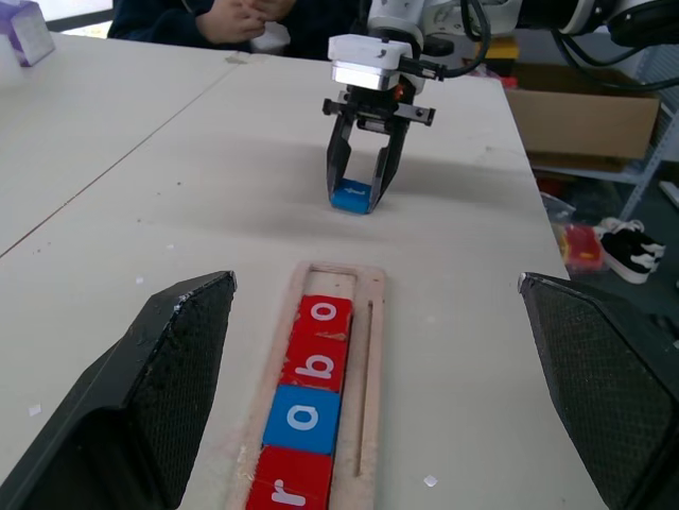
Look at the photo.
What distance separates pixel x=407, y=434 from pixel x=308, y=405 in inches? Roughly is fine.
2 in.

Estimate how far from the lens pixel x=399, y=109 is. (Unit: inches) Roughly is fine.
12 in.

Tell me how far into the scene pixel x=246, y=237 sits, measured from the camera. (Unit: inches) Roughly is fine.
12 in.

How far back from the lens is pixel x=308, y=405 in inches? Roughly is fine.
8 in.

